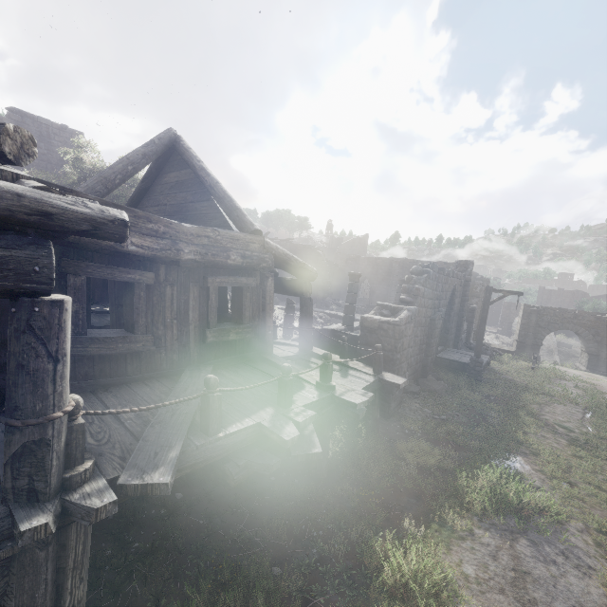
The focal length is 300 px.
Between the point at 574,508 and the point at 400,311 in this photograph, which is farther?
the point at 400,311

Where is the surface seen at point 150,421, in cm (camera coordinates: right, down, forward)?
(-212, 163, 420)

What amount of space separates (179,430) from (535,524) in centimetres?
668

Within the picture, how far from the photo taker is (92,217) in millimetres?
2672

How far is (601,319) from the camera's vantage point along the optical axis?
27859mm

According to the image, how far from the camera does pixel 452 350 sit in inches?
758

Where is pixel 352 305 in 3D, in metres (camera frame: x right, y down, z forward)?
(2.25, 0.11, 13.98)

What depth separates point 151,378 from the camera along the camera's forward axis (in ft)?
18.5

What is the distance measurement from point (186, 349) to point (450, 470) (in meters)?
6.84

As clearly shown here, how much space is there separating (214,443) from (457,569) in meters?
4.13

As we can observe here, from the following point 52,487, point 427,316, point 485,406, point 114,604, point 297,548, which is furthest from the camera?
point 427,316

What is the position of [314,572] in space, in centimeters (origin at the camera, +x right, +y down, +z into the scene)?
(16, 400, 451)

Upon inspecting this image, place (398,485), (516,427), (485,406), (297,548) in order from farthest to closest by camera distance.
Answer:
(485,406) → (516,427) → (398,485) → (297,548)

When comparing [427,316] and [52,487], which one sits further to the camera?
[427,316]

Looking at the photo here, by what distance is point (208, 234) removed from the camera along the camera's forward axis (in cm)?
628

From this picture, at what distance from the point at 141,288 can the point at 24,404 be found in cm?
307

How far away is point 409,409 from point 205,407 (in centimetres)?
873

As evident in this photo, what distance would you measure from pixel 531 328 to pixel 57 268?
36972 millimetres

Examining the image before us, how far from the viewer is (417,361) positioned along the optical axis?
13.4m

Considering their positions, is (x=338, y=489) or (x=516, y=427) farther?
(x=516, y=427)

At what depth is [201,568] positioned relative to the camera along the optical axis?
14.4 feet

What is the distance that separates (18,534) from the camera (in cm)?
237

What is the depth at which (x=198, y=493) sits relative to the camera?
18.7 ft
